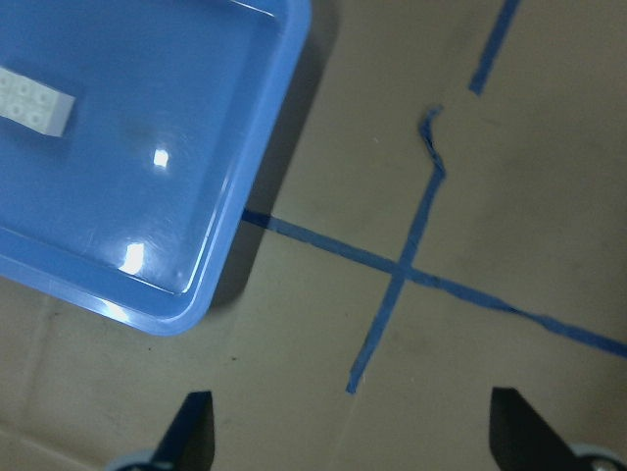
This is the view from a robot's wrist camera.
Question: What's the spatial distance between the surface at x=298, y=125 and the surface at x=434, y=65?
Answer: about 10.3 centimetres

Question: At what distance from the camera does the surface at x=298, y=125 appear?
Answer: about 32.5 centimetres

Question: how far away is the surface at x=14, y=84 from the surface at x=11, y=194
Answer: about 8.5 centimetres

